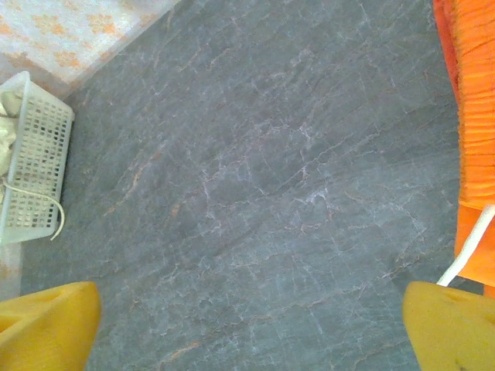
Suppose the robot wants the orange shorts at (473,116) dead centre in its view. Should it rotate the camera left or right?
Right.
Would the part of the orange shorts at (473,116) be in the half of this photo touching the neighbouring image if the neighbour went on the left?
No.
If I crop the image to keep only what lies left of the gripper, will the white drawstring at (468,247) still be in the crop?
No.
